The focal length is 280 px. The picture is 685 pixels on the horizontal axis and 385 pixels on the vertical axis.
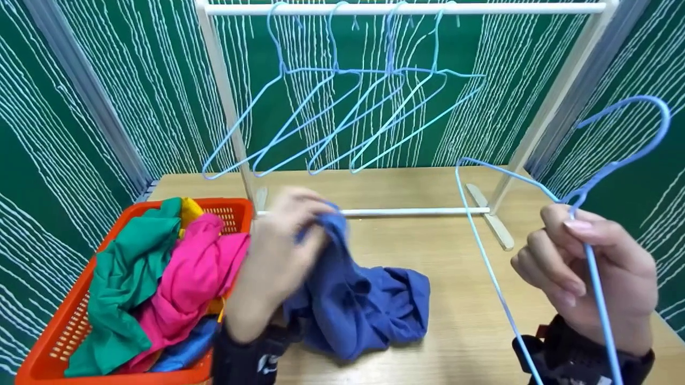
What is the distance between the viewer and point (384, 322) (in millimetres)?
476

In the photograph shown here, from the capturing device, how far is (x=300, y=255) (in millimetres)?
293

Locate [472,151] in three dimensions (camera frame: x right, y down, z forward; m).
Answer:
(0.437, -0.132, 0.860)

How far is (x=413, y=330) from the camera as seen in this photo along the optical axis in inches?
18.65

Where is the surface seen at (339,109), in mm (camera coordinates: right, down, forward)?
(28, -226, 752)

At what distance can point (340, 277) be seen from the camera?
0.38 metres

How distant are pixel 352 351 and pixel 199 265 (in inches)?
10.92

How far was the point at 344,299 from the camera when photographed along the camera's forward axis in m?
0.49

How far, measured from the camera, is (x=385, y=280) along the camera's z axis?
20.56 inches

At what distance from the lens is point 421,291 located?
0.49 m

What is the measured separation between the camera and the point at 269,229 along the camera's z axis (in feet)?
0.92

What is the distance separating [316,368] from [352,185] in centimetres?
49.9

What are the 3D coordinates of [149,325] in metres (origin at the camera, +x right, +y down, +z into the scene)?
(-0.271, 0.196, 0.425)

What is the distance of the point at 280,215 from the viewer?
29.0 cm

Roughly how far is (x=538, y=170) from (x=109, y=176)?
125.5cm
